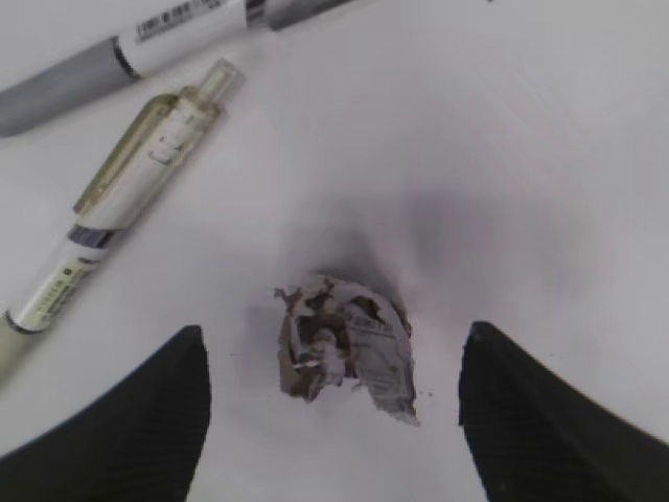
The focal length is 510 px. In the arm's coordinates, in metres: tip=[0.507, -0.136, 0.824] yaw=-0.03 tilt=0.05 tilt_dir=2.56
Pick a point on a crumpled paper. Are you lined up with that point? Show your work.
Crumpled paper: at (345, 350)
Going straight down, the gripper lands at: (332, 316)
Gap right in the image ~ 0.003 m
Gap up in the image ~ -0.013 m
Image right, in the arm's axes = (cos(yaw), sin(yaw)) = (cos(-0.03), sin(-0.03)) = (1.000, -0.030)
Image up, in the arm's axes = (-sin(yaw), cos(yaw)) = (0.030, 1.000)
Move = gap right * image right + gap up * image up = 0.003 * (1.000, -0.030) + (-0.013) * (0.030, 1.000) = (0.003, -0.013) m
New position = tip + move = (0.507, -0.136) + (0.003, -0.013) = (0.510, -0.149) m
Distance to move = sqrt(0.003**2 + (-0.013)**2) = 0.013 m
Lined up (within 0.02 m)? 0.013 < 0.02, so yes
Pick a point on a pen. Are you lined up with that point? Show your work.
Pen: at (127, 188)
Going straight down, the gripper lands at: (332, 316)
Gap right in the image ~ -0.055 m
Gap up in the image ~ 0.027 m
Image right, in the arm's axes = (cos(yaw), sin(yaw)) = (cos(-0.03), sin(-0.03)) = (1.000, -0.030)
Image up, in the arm's axes = (-sin(yaw), cos(yaw)) = (0.030, 1.000)
Move = gap right * image right + gap up * image up = -0.055 * (1.000, -0.030) + 0.027 * (0.030, 1.000) = (-0.054, 0.029) m
New position = tip + move = (0.507, -0.136) + (-0.054, 0.029) = (0.453, -0.107) m
Distance to move = sqrt((-0.054)**2 + 0.029**2) = 0.061 m
Lined up (within 0.02 m)? 0.061 >= 0.02, so no
